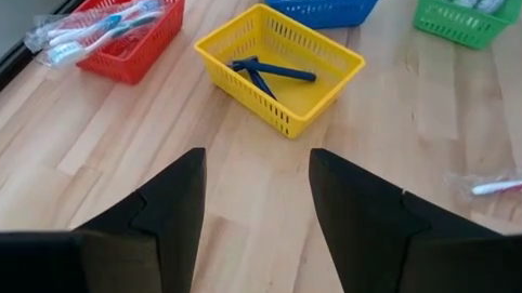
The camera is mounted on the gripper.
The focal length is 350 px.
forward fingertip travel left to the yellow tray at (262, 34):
35.6 centimetres.
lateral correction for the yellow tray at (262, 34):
Right.
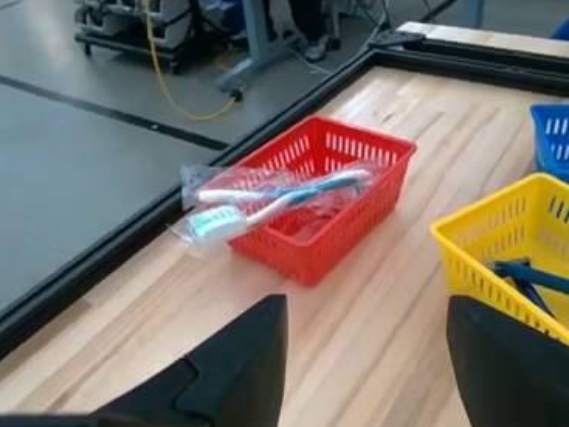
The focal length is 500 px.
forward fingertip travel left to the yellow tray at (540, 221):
26.3 centimetres.
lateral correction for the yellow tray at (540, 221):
Right.
